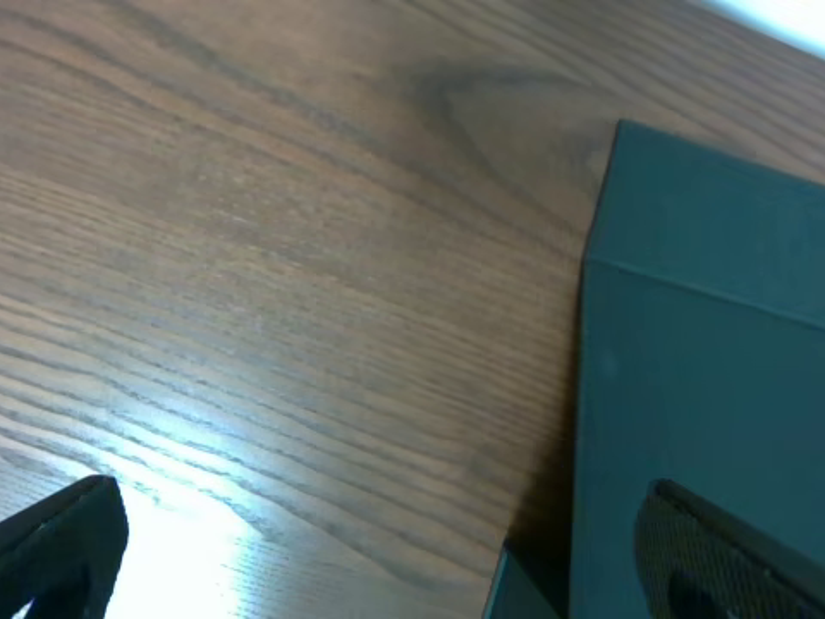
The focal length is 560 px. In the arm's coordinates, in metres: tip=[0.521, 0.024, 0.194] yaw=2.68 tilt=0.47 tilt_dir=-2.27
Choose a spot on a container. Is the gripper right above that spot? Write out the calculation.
Container: at (750, 327)
Spot straight below the gripper: (329, 373)
Error right in the image ≈ 0.233 m
Error up in the image ≈ 0.025 m
Image right, in the arm's axes = (cos(yaw), sin(yaw)) = (cos(2.68), sin(2.68)) = (-0.895, 0.445)
Image up, in the arm's axes = (-sin(yaw), cos(yaw)) = (-0.445, -0.895)
Move = error right × image right + error up × image up = 0.233 × (-0.895, 0.445) + 0.025 × (-0.445, -0.895) = (-0.220, 0.081) m
Goal = tip + move = (0.521, 0.024) + (-0.220, 0.081) = (0.301, 0.105) m
Distance to move = √((-0.220)² + 0.081²) = 0.234 m
Lined up (within 0.02 m)? 0.234 ≥ 0.02, so no
